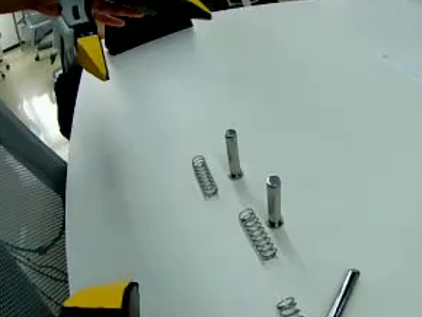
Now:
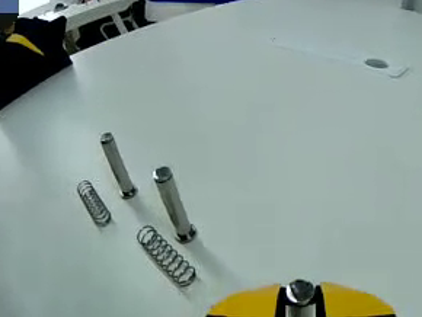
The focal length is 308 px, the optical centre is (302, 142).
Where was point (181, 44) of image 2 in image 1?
[300, 36]
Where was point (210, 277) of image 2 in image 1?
[284, 258]
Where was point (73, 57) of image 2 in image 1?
[194, 21]
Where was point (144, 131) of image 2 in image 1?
[256, 121]
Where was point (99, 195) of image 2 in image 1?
[210, 170]
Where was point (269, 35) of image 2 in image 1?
[383, 49]
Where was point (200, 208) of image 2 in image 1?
[290, 204]
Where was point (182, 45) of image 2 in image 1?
[301, 38]
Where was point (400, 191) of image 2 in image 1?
out of view
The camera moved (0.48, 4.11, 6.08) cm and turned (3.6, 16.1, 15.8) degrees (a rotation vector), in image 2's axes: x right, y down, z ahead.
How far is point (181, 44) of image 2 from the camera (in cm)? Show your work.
In image 1: (300, 36)
Lens distortion: too large to triangulate
Depth by eye ≈ 58.5 cm
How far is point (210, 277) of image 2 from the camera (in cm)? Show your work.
In image 1: (284, 258)
Lens distortion: too large to triangulate
Depth by eye ≈ 17.2 cm
